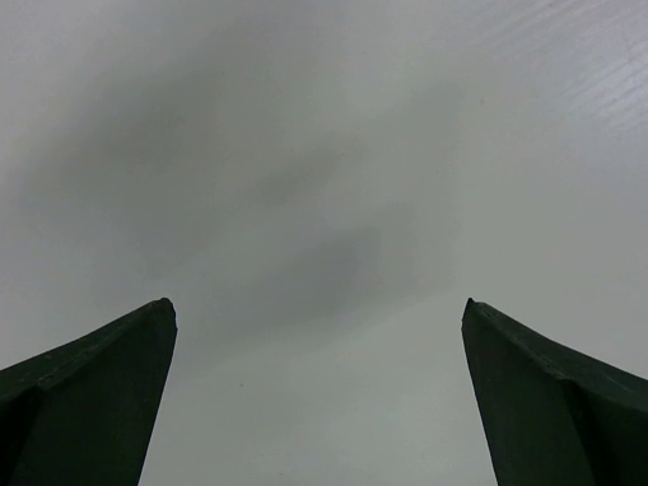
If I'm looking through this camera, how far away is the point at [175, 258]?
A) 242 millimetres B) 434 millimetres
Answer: A
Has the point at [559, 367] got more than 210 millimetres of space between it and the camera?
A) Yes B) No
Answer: B
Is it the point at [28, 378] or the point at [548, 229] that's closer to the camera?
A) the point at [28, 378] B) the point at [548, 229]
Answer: A
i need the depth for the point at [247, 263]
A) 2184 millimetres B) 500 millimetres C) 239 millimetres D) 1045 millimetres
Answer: C
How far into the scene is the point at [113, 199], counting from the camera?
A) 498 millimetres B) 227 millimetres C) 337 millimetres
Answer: B
